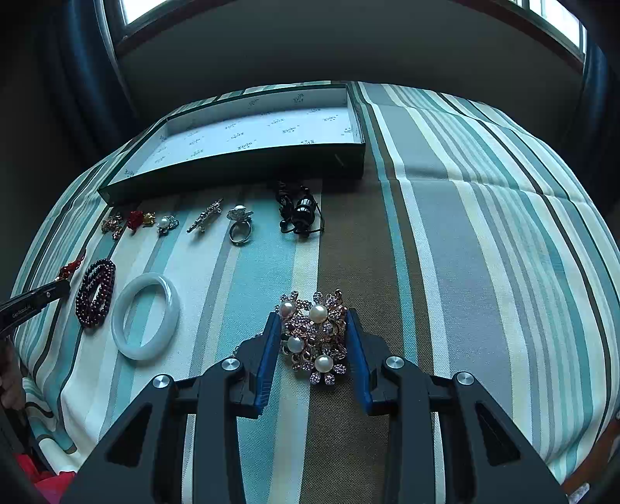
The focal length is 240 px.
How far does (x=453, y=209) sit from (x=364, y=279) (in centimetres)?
10.5

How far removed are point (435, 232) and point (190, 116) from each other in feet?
1.369

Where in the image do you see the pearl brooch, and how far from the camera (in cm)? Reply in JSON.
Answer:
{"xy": [316, 335], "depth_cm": 11.3}

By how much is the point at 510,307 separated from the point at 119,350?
0.282 m

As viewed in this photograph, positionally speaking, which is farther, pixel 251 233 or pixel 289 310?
pixel 251 233

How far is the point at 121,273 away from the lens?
0.564 feet

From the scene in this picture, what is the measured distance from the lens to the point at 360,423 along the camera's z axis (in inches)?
3.91

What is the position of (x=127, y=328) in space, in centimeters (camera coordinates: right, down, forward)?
(-14.5, 5.4, 14.0)

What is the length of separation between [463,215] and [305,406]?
0.183m

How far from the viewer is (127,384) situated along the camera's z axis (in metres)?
0.115

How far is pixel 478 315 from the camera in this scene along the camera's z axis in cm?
12.1

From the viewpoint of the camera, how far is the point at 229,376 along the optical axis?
0.069m

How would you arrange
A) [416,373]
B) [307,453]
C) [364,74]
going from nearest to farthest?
[416,373]
[307,453]
[364,74]

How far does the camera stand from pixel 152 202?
224 mm

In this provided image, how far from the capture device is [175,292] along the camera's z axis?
14.9 cm

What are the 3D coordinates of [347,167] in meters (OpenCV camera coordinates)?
(0.031, -0.080, 0.195)

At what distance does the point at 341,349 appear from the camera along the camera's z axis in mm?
113

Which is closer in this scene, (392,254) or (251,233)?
(392,254)
